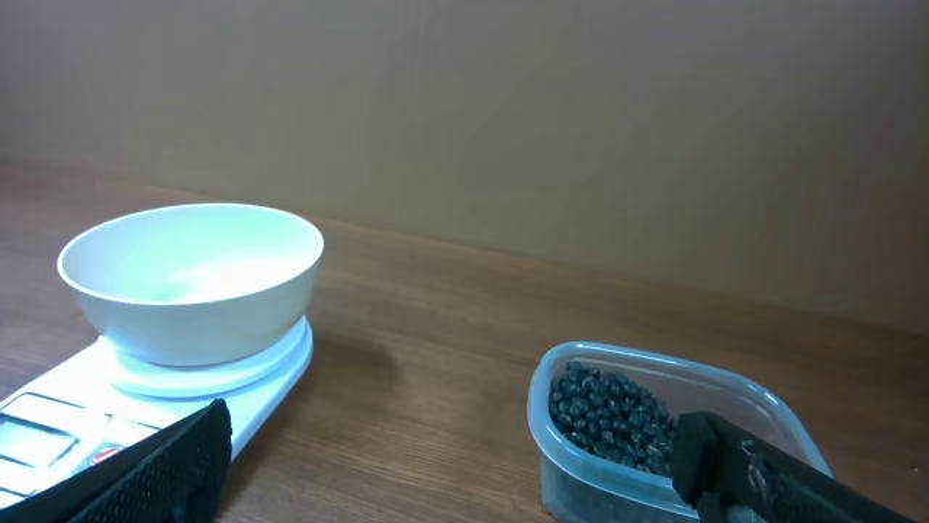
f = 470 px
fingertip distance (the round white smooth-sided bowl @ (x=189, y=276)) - 0.379 metres.
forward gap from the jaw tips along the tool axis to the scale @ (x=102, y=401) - 0.160 metres.
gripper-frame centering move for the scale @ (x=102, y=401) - 0.229 metres to the left, 0.134 metres down.
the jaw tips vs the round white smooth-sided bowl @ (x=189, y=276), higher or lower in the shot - Lower.
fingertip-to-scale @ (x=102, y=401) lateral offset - 0.229 metres to the left.
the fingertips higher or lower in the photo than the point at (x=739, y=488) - Higher.
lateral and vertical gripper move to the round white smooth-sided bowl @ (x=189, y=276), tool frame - 0.231 metres to the left, 0.106 metres down.
